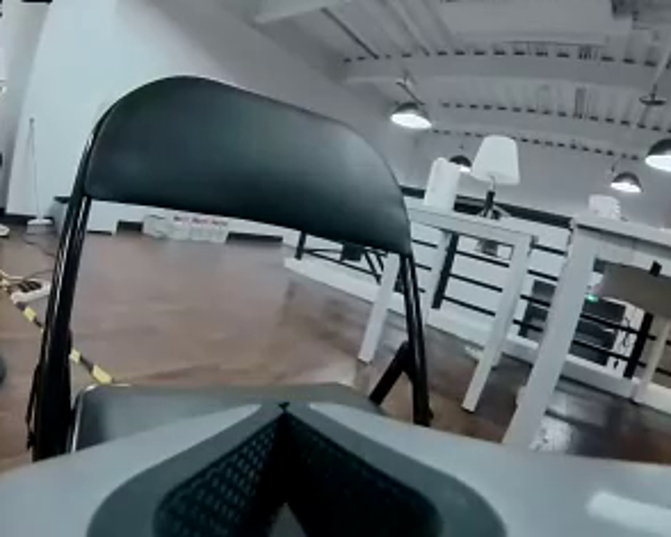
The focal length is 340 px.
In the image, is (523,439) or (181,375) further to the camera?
(181,375)

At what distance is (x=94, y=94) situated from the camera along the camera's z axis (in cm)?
219.1

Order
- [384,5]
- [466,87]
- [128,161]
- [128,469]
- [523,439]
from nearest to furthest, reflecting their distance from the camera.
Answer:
[128,469] → [128,161] → [523,439] → [384,5] → [466,87]

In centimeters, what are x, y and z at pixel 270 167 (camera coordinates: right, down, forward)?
(-7.7, -12.1, 39.7)

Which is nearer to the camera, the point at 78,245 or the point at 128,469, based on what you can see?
the point at 128,469

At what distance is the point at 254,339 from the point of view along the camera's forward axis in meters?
1.523

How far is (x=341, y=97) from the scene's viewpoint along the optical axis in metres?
4.650

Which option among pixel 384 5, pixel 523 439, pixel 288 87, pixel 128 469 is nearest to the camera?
pixel 128 469

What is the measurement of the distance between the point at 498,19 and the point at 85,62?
3.582 m

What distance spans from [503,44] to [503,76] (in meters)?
0.367

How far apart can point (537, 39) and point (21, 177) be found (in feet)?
15.162

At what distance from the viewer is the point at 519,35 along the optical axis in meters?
2.712

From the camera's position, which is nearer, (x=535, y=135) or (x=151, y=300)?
(x=151, y=300)

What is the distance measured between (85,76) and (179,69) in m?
0.963

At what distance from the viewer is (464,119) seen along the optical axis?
16.349 ft

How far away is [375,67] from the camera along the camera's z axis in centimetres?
430.2

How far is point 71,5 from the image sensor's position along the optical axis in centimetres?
174.2

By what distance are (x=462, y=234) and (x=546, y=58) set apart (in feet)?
11.557

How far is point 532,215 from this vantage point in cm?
227.7

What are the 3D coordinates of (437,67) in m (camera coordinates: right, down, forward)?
(1.350, -2.487, 3.933)

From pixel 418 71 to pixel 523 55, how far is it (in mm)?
1292

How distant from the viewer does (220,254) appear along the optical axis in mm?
3007

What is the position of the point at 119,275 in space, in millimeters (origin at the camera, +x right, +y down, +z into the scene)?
(-1244, 57, 1759)
